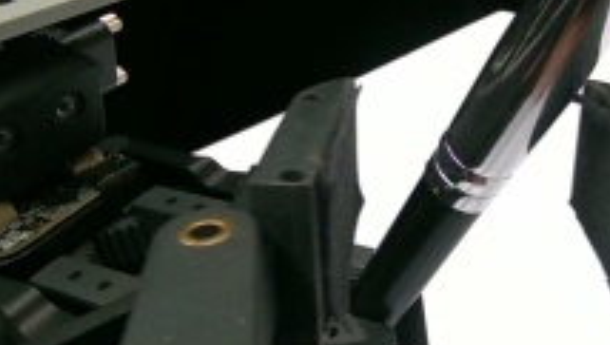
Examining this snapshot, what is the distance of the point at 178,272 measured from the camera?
0.066 m

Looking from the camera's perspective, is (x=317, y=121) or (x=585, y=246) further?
(x=585, y=246)

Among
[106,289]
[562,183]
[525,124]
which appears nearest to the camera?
[525,124]

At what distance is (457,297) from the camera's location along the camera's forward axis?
0.285 metres

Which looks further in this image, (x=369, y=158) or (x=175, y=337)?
(x=369, y=158)

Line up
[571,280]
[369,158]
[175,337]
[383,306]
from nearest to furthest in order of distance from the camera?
[175,337], [383,306], [571,280], [369,158]

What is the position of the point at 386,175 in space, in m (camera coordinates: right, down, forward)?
(0.053, 0.002, 0.397)

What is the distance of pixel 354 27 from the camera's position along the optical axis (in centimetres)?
126.1

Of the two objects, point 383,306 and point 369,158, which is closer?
point 383,306

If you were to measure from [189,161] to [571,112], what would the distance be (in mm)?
289

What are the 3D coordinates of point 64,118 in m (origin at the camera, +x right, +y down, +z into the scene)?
(-0.063, -0.015, 0.178)

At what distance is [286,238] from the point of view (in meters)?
0.074

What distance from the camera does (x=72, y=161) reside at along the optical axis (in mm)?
188

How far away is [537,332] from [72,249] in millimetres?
179

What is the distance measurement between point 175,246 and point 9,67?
0.396 ft

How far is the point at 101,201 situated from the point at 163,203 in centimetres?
1.6

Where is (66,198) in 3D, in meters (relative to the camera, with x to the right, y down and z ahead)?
(-0.062, 0.006, 0.181)

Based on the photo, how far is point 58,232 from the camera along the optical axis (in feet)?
0.565

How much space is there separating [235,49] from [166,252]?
1.096 metres

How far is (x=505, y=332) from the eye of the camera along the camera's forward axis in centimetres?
25.8

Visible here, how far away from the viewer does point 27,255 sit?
0.547 ft

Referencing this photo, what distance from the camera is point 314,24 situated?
1.210m

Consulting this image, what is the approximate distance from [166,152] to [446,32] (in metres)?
1.298
